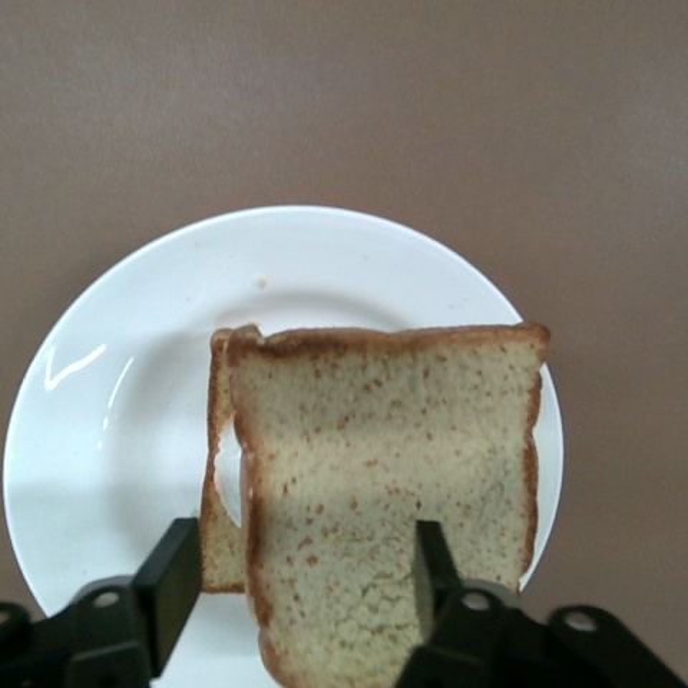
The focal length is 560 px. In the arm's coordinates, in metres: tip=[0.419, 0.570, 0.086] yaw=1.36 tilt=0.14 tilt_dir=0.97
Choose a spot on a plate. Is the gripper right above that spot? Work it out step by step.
Plate: at (106, 437)
Where the gripper would land: (302, 489)
Offset right in the image ≈ -0.079 m
Offset up in the image ≈ 0.012 m
Image right, in the arm's axes = (cos(yaw), sin(yaw)) = (cos(1.36), sin(1.36)) = (0.209, 0.978)
Image up, in the arm's axes = (-sin(yaw), cos(yaw)) = (-0.978, 0.209)
Move = offset right × image right + offset up × image up = -0.079 × (0.209, 0.978) + 0.012 × (-0.978, 0.209) = (-0.028, -0.075) m
Target = tip + move = (0.419, 0.570) + (-0.028, -0.075) = (0.391, 0.495) m
Length of the move = √((-0.028)² + (-0.075)²) = 0.080 m
Lined up (within 0.02 m)? 0.080 ≥ 0.02, so no
